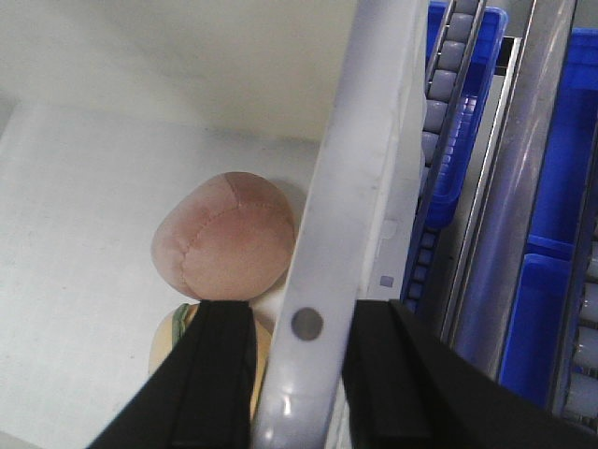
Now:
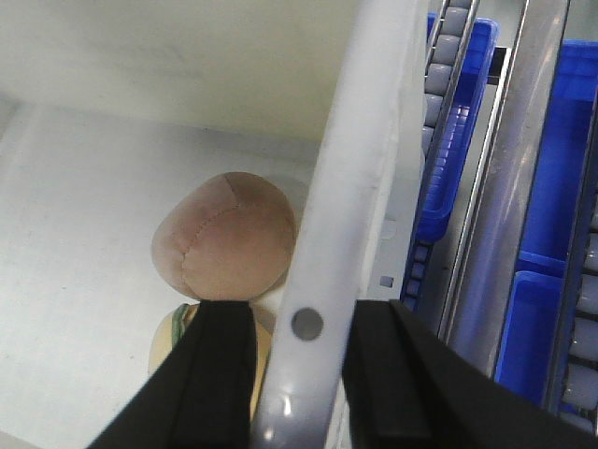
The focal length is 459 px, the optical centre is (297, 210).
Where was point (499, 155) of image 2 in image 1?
[512, 127]
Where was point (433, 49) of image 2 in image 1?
[443, 33]
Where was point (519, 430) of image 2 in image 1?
on the gripper
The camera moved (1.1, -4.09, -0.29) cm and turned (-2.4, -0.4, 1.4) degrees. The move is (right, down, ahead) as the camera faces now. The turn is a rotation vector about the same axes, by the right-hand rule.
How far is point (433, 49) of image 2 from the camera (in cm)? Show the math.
Same point in image 1: (443, 33)
Lens distortion: small
Corrected for the turn = (443, 33) rotated by (2.4, 0.4, -1.4) degrees = (444, 6)
Shift in y = 6 - 49 = -43 px
Pixels from centre = 6 - 210 = -204 px
Depth = (focal length * move down - pixels from centre * move ahead) / shift = (459 * (-4.09) - (-204) * (-0.29)) / (-43) = (-1877.31 - 59.16) / (-43) = -1936.47 / (-43) = 45.0 cm
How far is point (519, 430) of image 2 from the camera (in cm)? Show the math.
Same point in image 1: it moves with the camera, so can't triangulate
Depth by eye ~ 6.6 cm
